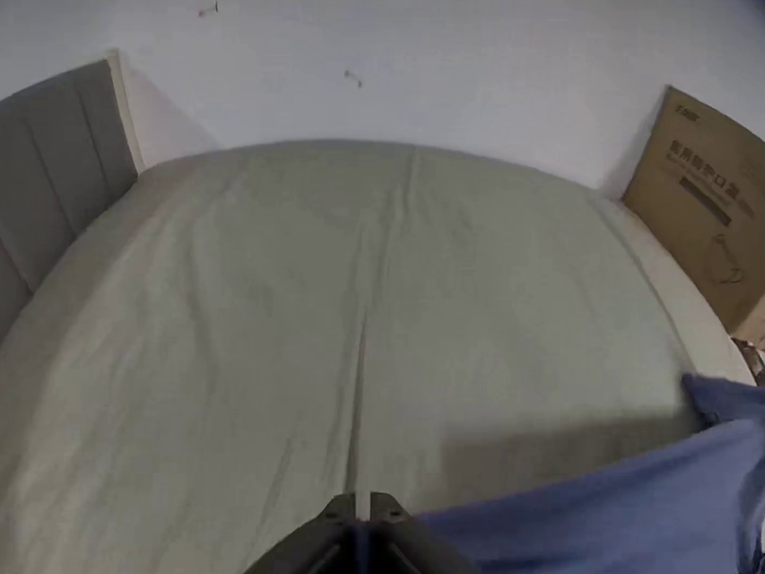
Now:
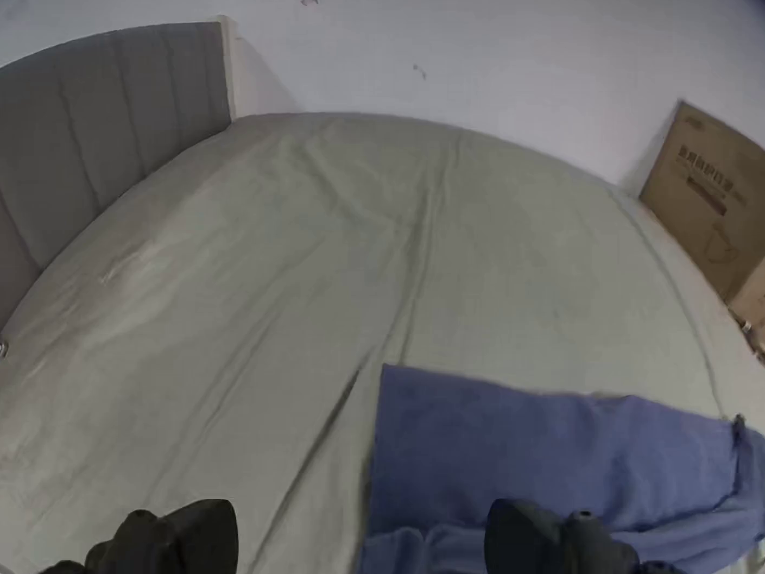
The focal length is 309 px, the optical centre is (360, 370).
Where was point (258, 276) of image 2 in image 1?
[128, 559]
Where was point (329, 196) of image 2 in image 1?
[204, 360]
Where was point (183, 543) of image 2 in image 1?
on the gripper
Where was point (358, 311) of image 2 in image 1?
out of view
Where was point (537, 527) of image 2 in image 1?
on the gripper
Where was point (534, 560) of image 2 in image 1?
on the gripper
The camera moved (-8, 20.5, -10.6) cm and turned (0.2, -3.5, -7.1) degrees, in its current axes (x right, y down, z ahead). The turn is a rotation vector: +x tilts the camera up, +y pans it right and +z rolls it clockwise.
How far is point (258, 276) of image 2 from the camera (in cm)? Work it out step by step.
Match in image 1: (128, 559)
Lens distortion: too large to triangulate
Depth by eye ≈ 27.1 cm
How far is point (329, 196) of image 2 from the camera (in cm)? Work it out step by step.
Match in image 1: (204, 360)
Lens distortion: too large to triangulate
Depth by eye ≈ 36.4 cm
